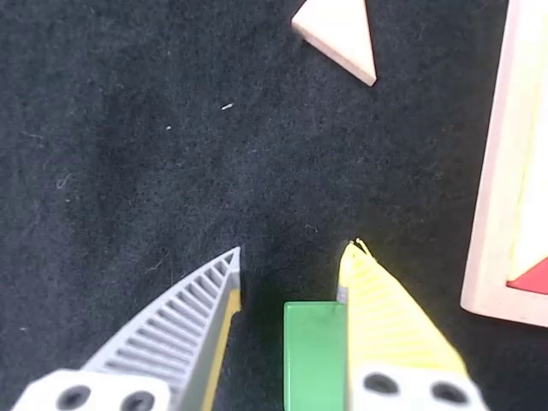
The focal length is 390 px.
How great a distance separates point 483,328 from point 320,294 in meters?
0.06

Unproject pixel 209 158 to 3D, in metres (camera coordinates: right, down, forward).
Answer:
(-0.019, -0.015, 0.136)

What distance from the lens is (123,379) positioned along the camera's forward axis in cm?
7.2

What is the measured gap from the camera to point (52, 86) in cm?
13.5

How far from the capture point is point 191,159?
5.34 inches

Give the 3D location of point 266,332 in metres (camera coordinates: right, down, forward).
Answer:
(0.001, 0.045, 0.135)

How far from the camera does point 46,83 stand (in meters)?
0.14

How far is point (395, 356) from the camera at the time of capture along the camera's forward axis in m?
0.08

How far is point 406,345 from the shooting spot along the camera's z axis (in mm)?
86

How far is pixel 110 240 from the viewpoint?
0.441ft

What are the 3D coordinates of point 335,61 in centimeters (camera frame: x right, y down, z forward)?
(2.4, -4.8, 13.5)

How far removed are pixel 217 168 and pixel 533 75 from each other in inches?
4.48

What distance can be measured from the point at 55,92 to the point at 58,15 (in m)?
0.03

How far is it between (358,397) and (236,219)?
0.08 metres

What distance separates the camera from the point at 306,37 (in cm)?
13.4

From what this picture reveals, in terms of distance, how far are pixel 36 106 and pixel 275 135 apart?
83mm

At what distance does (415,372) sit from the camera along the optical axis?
0.07 m

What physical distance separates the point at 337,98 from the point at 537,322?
10.2 centimetres
